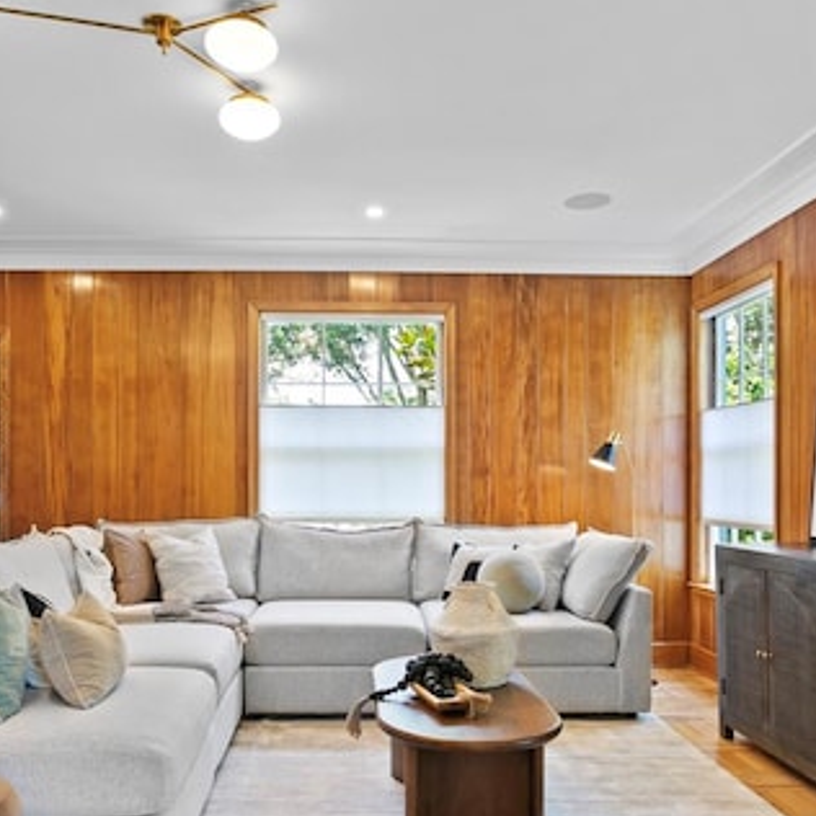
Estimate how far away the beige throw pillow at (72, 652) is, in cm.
230.9
